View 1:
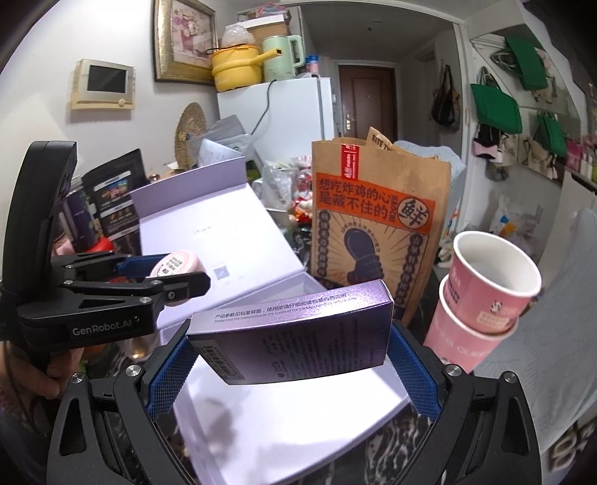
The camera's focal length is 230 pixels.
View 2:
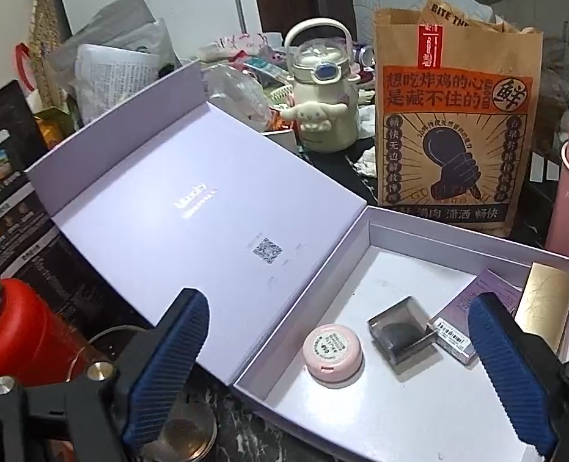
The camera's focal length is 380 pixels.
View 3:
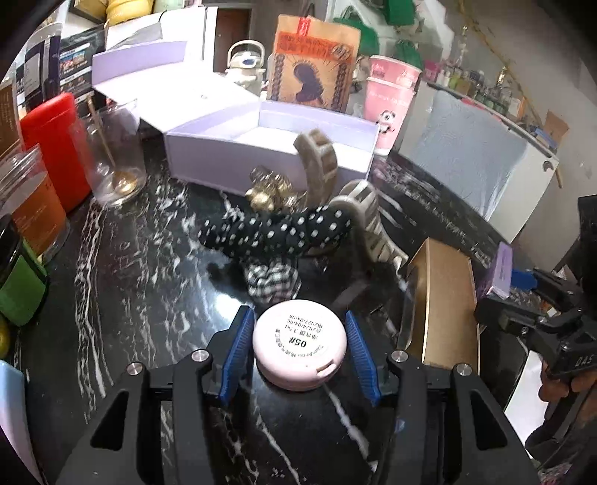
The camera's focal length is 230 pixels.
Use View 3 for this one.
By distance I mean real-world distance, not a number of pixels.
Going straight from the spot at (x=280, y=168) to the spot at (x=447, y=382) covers 0.192 m.
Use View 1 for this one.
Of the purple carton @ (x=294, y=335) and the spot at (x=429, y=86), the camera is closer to the purple carton @ (x=294, y=335).
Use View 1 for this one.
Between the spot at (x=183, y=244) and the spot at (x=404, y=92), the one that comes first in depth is the spot at (x=183, y=244).
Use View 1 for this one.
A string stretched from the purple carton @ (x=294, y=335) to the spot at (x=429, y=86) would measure 2.886 m.
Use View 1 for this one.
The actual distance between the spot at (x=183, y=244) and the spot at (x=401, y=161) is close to 0.318 m.
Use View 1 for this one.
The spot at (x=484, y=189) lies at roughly 1.370 m from the camera.
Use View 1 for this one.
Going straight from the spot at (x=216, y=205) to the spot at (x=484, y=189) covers 2.033 m.
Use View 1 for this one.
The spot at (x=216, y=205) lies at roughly 0.386 m from the camera.
